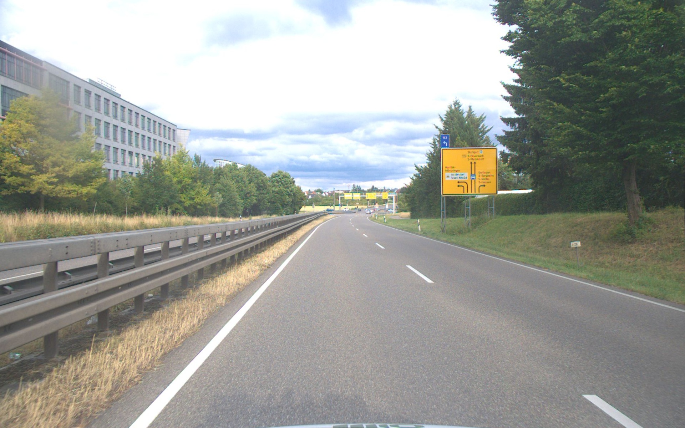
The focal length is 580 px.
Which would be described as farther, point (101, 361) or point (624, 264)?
point (624, 264)

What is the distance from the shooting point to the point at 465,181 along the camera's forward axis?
41347 mm

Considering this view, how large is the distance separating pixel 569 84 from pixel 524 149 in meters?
25.4

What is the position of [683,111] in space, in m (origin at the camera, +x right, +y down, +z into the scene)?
(9.91, -2.79, 17.01)

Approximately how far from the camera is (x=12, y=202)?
4293cm

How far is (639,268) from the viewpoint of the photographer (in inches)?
682

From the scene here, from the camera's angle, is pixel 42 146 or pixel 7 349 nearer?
pixel 7 349

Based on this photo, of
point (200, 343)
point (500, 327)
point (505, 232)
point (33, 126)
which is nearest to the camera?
point (200, 343)

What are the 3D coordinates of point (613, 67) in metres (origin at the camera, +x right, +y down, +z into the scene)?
(8.01, -4.12, 17.40)

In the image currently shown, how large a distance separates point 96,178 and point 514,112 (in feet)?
113

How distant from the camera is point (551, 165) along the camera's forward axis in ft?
134

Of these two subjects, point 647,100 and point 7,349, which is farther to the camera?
point 647,100

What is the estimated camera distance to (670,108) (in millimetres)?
20531

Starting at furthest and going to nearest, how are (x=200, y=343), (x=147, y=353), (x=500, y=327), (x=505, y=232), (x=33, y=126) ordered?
(x=33, y=126)
(x=505, y=232)
(x=500, y=327)
(x=200, y=343)
(x=147, y=353)

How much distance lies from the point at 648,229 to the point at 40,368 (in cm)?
1937

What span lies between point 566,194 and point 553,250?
1830 centimetres

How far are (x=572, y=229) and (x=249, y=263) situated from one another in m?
16.1

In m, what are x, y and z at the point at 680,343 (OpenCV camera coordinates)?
(3.97, 1.52, 6.89)

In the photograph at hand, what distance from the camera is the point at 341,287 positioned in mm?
11620

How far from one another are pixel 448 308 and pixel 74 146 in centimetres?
4453

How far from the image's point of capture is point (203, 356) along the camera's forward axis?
605 cm

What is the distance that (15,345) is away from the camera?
428 cm

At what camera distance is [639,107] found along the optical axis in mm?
17833
